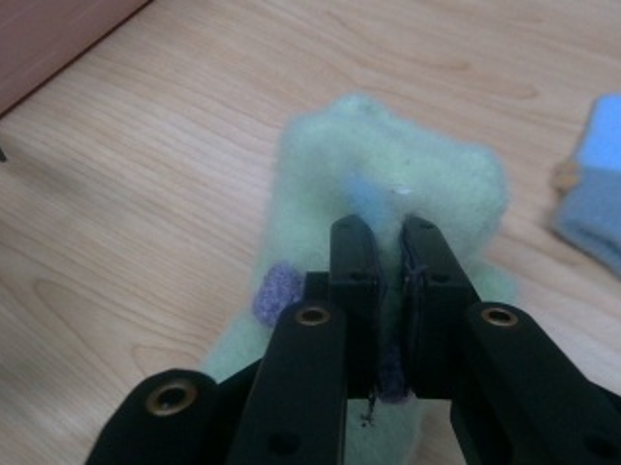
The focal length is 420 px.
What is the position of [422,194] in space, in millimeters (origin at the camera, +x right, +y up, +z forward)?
(35, 12, 130)

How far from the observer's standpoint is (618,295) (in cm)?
17.4

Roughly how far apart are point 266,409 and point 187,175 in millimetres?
183

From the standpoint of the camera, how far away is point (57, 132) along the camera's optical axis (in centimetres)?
23.8

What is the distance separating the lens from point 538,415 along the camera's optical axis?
0.048 metres

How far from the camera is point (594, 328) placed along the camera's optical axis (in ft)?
0.555

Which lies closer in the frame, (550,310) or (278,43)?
(550,310)

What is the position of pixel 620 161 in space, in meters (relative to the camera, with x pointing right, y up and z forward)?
(0.150, 0.034, 0.193)

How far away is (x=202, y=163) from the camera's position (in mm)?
222

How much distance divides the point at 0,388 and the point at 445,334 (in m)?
0.186

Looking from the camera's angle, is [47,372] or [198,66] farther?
[198,66]

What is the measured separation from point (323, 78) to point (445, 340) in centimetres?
20.2

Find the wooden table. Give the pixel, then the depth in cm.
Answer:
[169,124], 23.5 cm

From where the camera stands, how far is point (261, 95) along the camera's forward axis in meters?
0.241

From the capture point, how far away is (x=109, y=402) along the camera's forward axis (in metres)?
0.171

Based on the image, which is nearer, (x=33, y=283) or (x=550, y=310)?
(x=550, y=310)

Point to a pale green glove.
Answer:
(385, 183)

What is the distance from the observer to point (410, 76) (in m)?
0.241

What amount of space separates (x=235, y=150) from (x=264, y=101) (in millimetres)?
36
